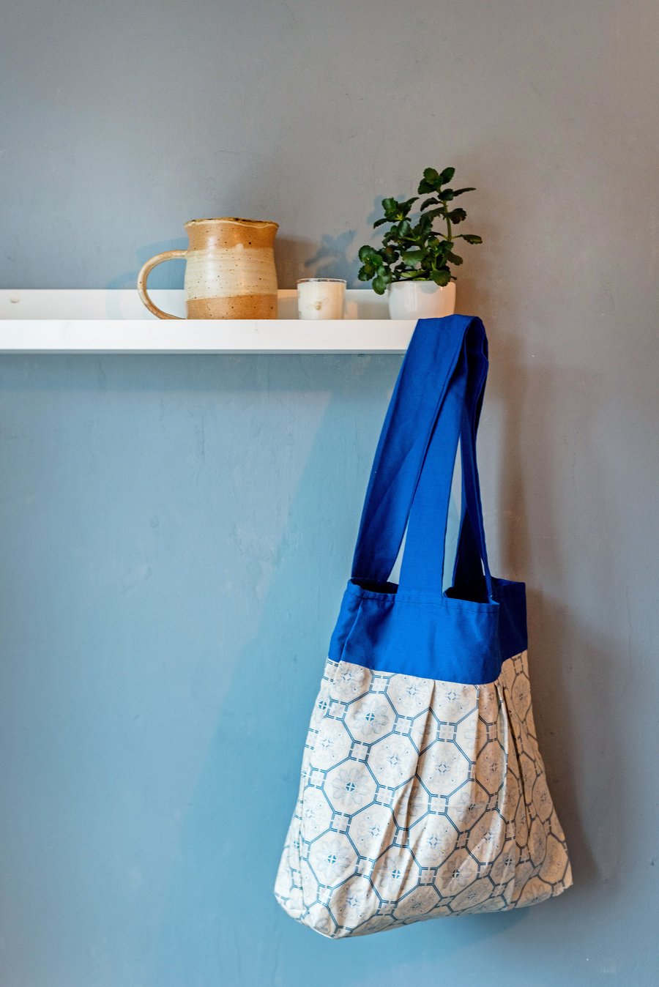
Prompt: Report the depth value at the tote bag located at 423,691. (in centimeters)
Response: 120.1 cm

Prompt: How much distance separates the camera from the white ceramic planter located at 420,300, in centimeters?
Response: 125.1 cm

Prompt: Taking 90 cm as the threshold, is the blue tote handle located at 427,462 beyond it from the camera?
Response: yep

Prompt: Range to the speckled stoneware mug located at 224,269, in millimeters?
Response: 1237 mm

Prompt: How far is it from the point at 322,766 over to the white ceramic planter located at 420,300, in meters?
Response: 0.525 m

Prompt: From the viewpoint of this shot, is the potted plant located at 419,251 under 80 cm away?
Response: nope

